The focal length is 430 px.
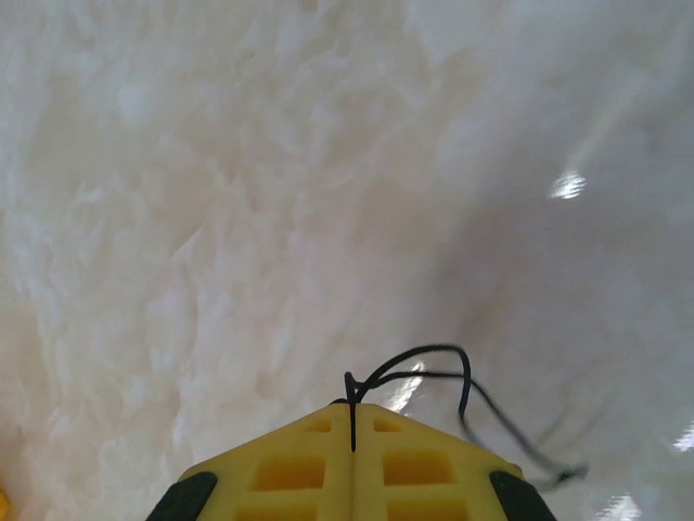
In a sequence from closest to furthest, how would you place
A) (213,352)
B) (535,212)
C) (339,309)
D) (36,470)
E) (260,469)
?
(260,469) < (535,212) < (339,309) < (213,352) < (36,470)

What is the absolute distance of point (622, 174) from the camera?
0.399 feet

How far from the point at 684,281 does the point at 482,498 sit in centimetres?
10.1

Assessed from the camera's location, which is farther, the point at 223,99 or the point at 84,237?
the point at 84,237

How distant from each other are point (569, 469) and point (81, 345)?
0.22 meters

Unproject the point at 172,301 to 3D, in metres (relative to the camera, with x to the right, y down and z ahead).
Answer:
(-0.076, 0.016, 0.187)

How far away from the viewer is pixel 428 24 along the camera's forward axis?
5.47 inches

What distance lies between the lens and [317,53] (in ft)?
0.51

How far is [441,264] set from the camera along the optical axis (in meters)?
0.14

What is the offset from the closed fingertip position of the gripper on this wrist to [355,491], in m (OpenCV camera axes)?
(0.000, -0.004, -0.034)

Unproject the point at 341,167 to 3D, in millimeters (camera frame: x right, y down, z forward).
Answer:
(-2, -35, 153)

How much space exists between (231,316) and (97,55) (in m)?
0.14

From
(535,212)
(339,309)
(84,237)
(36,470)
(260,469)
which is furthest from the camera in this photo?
(36,470)

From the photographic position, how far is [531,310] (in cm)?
13.3

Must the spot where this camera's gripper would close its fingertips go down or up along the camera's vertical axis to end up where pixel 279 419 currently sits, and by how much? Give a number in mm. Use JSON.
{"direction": "down", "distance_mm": 27}

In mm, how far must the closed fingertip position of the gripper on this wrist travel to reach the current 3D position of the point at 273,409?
86

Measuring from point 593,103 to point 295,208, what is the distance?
102mm

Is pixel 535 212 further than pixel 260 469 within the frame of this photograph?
Yes

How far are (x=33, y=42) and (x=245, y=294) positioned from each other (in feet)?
0.56

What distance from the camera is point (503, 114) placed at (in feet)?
0.43

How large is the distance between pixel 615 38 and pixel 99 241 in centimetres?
21.7

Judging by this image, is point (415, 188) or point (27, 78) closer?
point (415, 188)

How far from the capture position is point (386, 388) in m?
0.15

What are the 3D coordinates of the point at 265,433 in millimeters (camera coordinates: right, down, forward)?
(-33, 69, 173)

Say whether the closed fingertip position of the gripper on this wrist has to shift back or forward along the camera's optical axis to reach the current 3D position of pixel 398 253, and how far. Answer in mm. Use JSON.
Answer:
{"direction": "forward", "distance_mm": 55}

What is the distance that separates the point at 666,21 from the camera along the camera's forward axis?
116 mm

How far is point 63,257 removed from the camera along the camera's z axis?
0.21 metres
